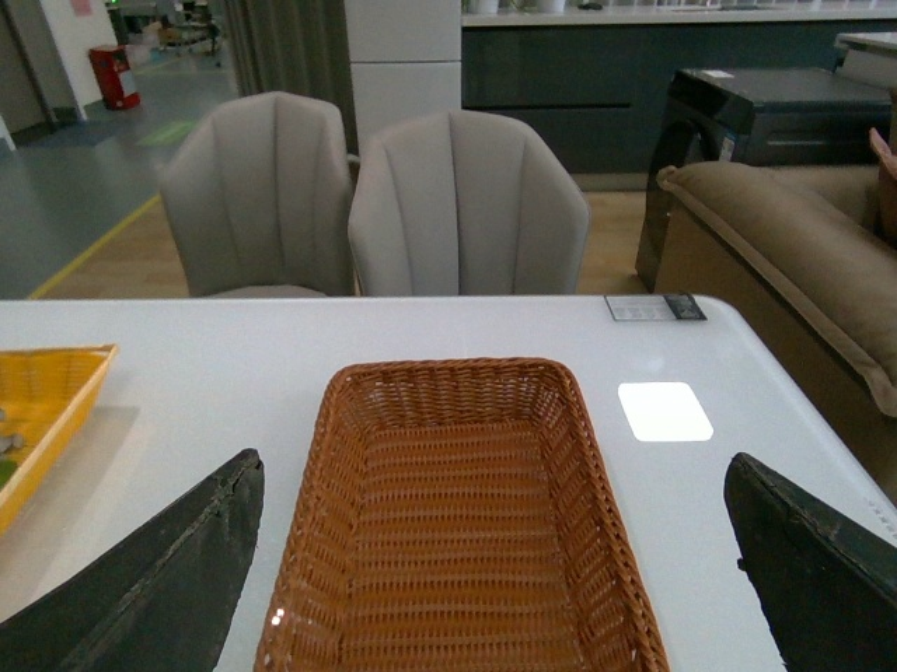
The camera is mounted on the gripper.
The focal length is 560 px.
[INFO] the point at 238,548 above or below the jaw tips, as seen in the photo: below
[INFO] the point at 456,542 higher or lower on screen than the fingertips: lower
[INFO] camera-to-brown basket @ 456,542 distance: 461 millimetres
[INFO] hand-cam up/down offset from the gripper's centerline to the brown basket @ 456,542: down 305 millimetres
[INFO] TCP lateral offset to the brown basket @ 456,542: left 2 millimetres
